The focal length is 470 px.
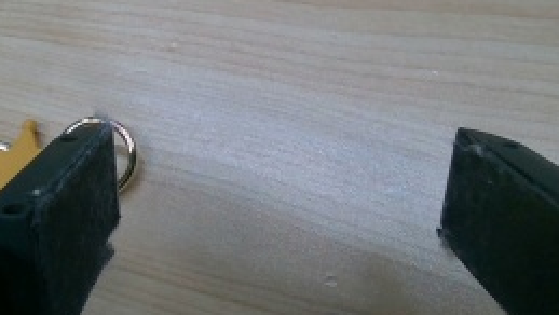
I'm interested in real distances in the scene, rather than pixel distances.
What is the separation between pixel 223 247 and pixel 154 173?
2.9 centimetres

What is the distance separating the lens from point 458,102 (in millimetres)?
145

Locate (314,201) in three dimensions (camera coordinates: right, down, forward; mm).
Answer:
(9, 12, 131)

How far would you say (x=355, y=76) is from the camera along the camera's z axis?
14.7cm

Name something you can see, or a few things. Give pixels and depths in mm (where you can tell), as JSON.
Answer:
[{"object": "gold clasp", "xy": [5, 162], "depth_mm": 129}, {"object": "silver ring", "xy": [119, 147]}]

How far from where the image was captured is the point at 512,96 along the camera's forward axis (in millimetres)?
146

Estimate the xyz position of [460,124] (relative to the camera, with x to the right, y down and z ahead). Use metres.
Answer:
(0.053, -0.010, 0.142)

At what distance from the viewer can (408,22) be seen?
0.156 metres

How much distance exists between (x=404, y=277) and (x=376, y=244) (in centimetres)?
1.0

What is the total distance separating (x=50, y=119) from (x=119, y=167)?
0.093ft

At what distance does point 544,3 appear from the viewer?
0.525ft

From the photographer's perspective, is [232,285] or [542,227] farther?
[232,285]

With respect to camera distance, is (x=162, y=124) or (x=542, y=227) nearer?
(x=542, y=227)

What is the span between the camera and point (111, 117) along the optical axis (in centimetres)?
13.9

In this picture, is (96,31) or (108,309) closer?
(108,309)

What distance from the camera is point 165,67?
0.482 feet

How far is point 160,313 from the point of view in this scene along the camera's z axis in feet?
0.386

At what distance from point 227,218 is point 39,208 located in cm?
6.6
